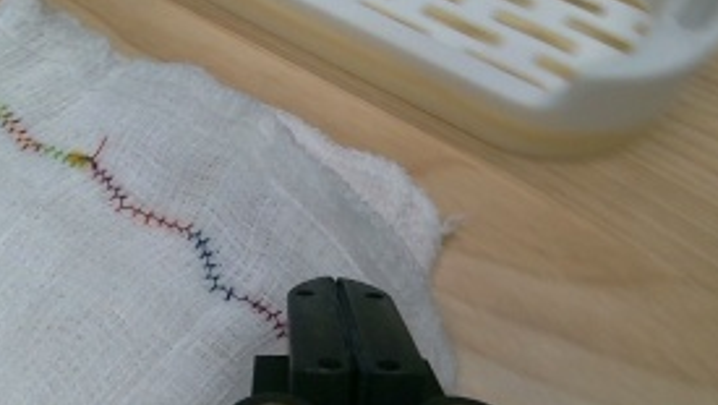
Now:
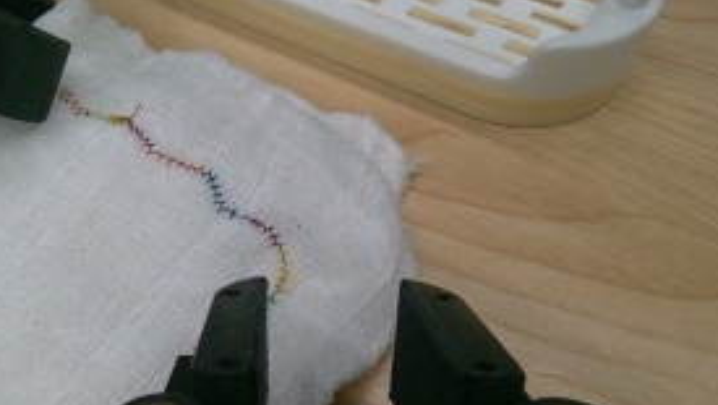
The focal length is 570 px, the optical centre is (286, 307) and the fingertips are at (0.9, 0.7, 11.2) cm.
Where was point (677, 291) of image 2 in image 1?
out of view
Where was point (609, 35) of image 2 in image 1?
[665, 63]
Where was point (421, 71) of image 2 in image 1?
[437, 88]
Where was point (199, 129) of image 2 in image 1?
[183, 174]
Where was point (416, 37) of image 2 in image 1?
[433, 47]
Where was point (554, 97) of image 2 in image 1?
[592, 131]
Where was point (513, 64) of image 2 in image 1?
[546, 87]
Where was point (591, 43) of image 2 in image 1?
[645, 73]
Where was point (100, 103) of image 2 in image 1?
[55, 133]
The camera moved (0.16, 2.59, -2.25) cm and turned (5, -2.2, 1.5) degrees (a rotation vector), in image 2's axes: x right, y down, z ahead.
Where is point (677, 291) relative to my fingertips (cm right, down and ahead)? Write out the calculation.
In image 1: out of view, so can't triangulate
Depth ≈ 13.1 cm
Right of the camera = (x - centre x) · depth / focal length = (677 - 286) · 13.1 / 570 = 9.0 cm
Down from the camera = (y - centre y) · depth / focal length = (291 - 307) · 13.1 / 570 = -0.4 cm
From the fingertips = (right, down, depth) - fingertips = (9.0, -0.4, 13.1) - (0.9, 0.7, 11.2) = (8.1, -1.1, 1.9) cm
Between the fingers? no
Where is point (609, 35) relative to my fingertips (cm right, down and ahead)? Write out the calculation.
In image 1: (665, 63)
Lens distortion: small
Without the rotation = (665, 63) rotated by (-5, 2.2, -1.5) degrees = (678, 105)
Parallax in y = 105 - 35 = 70 px
Pixels from centre = 105 - 307 = -202 px
Depth = (focal length · move down - pixels from centre · move ahead) / parallax = (570 · 2.59 - (-202) · (-2.25)) / 70 = (1476.3 - 454.5) / 70 = 1021.8 / 70 = 14.6 cm
Right of the camera = (x - centre x) · depth / focal length = (609 - 286) · 14.6 / 570 = 8.3 cm
Down from the camera = (y - centre y) · depth / focal length = (35 - 307) · 14.6 / 570 = -7.0 cm
From the fingertips = (right, down, depth) - fingertips = (8.3, -7.0, 14.6) - (0.9, 0.7, 11.2) = (7.4, -7.7, 3.4) cm
Between the fingers? no
